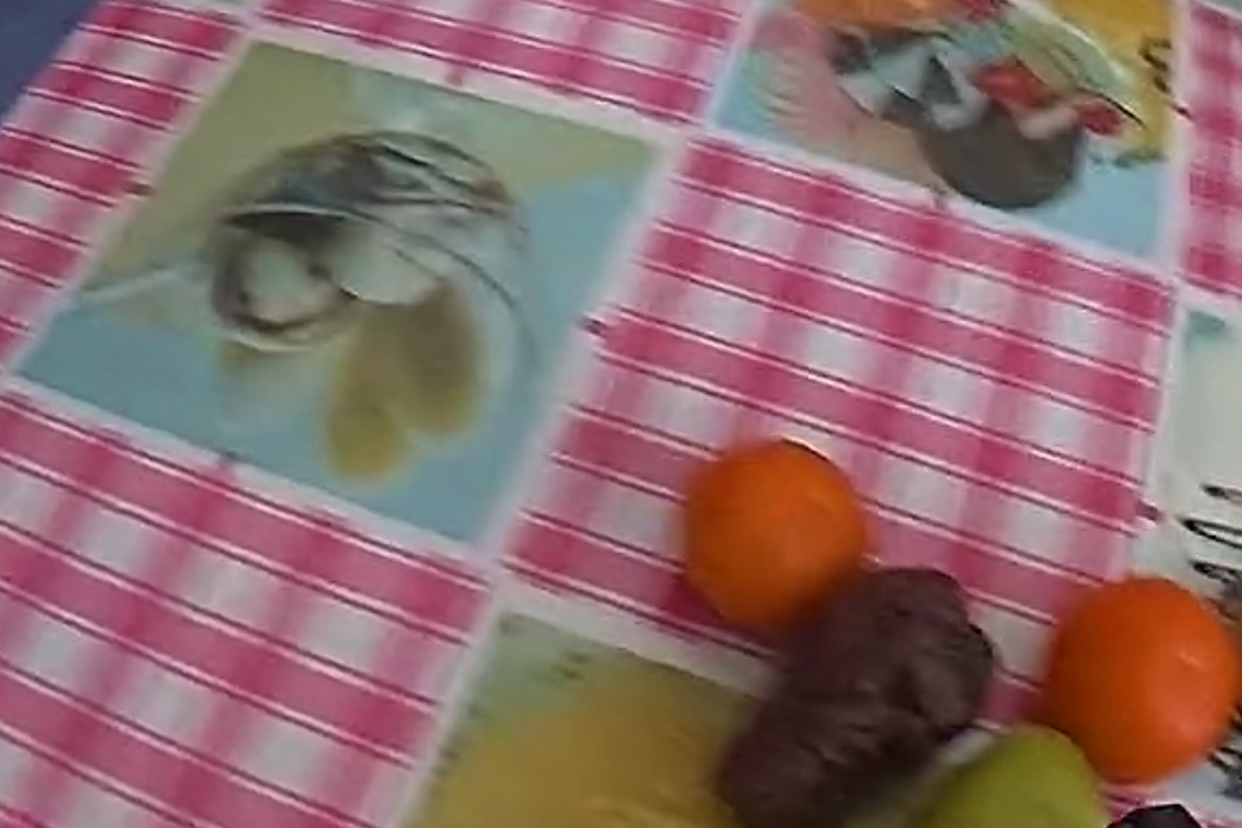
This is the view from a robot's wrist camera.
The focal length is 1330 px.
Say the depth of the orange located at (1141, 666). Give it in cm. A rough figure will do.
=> 21
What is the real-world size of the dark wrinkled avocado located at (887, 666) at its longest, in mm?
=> 55
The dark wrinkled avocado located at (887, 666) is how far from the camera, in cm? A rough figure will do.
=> 21
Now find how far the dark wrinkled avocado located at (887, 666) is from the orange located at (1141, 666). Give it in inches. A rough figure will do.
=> 2
